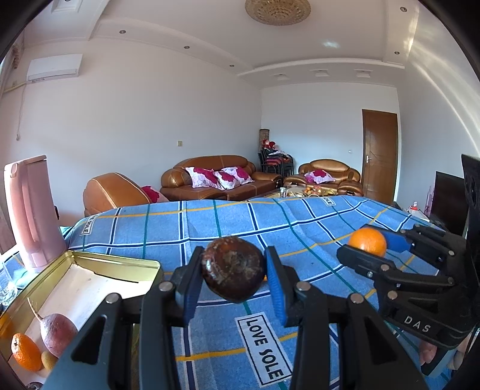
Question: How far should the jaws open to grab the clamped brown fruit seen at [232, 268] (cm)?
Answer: 3.9

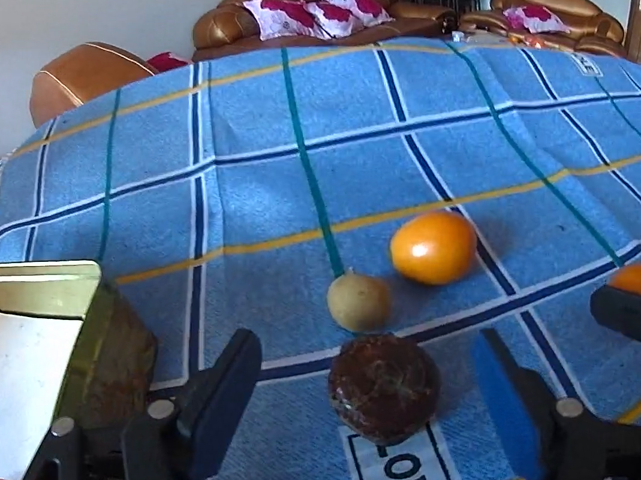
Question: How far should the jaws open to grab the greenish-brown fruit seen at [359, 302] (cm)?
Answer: 2.8

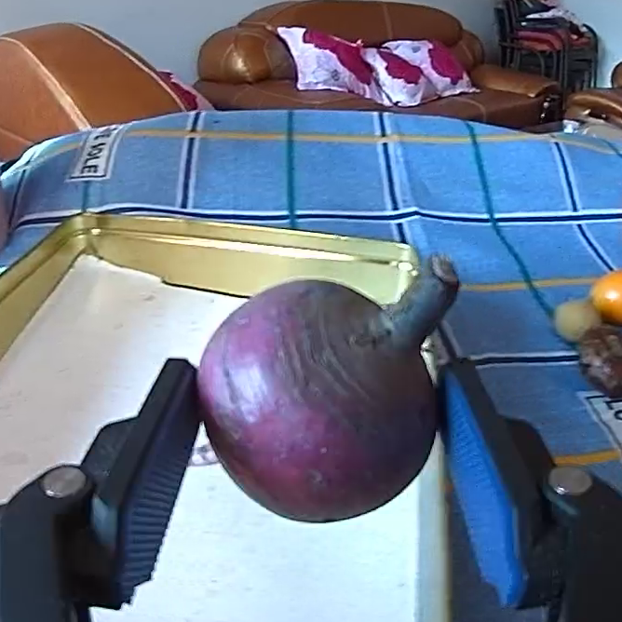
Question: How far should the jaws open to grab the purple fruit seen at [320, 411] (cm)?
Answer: 4.5

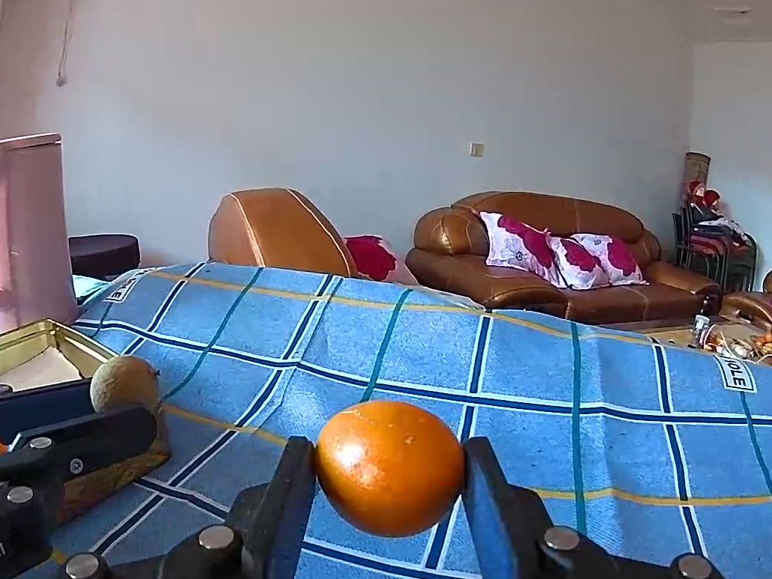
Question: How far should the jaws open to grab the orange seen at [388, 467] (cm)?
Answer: 3.5

